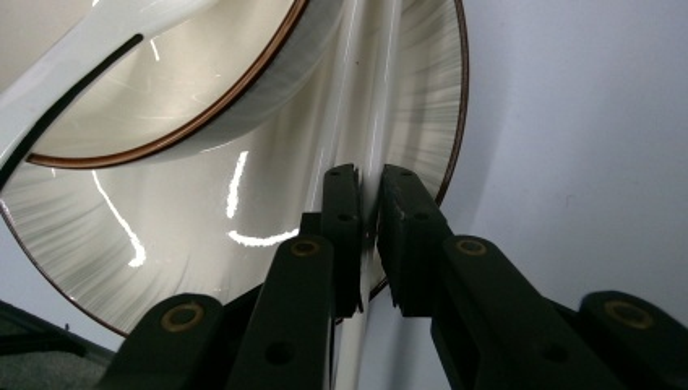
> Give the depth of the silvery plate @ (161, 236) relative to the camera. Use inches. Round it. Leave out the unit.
6
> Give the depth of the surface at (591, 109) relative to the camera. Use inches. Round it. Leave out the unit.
5
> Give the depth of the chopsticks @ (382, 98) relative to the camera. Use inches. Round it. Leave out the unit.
4
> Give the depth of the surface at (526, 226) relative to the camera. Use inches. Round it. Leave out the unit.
5
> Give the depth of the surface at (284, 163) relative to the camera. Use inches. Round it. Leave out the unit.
5
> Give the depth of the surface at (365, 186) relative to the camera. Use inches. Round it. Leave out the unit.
4
